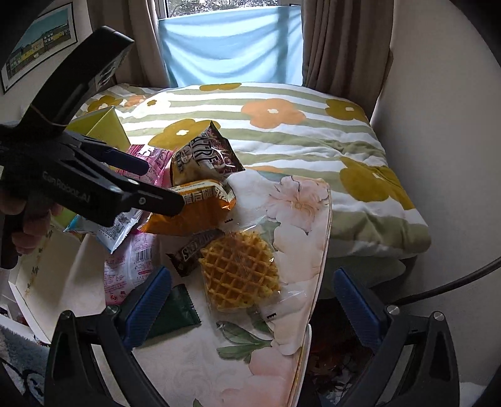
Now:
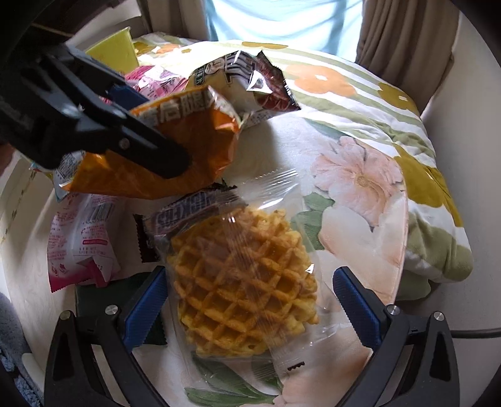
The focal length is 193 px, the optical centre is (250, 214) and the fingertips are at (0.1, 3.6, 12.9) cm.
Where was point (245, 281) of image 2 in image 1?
[240, 267]
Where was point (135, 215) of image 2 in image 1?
[166, 254]
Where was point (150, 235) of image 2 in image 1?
[181, 261]
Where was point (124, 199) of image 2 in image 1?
[156, 245]
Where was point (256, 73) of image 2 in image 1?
[213, 150]
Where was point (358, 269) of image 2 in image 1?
[300, 258]
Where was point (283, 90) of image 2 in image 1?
[233, 157]
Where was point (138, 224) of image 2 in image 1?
[171, 257]
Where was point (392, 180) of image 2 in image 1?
[319, 199]
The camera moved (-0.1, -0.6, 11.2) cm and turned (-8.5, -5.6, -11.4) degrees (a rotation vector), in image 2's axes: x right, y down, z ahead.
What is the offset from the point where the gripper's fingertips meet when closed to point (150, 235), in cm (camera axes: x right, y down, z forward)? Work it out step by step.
In image 1: (181, 261)
Lens distortion: large, but it mostly cancels out here
Corrected for the turn = (181, 261) rotated by (8.5, 5.6, 11.4) degrees = (198, 219)
Parallax in x = 198 - 150 = 48 px
Pixels from centre = 198 - 250 = -52 px
Depth = (focal length × move right - pixels from centre × move ahead) / parallax = (193 × (-0.1) - (-52) × 11.2) / 48 = (-19.3 - (-582.4)) / 48 = 563.1 / 48 = 11.7 cm
Right of the camera ≈ -6.8 cm
Down from the camera ≈ 1.5 cm
From the fingertips = (right, down, depth) - fingertips = (-6.8, 1.5, 11.7) - (0.1, 3.6, 12.9) = (-6.9, -2.1, -1.2) cm
Between the fingers? no
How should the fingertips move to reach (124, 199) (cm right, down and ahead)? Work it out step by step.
In image 1: (156, 245)
Lens distortion: too large to triangulate
Estimated depth ≈ 13.2 cm
Right of the camera ≈ -10.3 cm
Down from the camera ≈ -1.2 cm
From the fingertips = (right, down, depth) - fingertips = (-10.3, -1.2, 13.2) - (0.1, 3.6, 12.9) = (-10.4, -4.8, 0.3) cm
Between the fingers? no
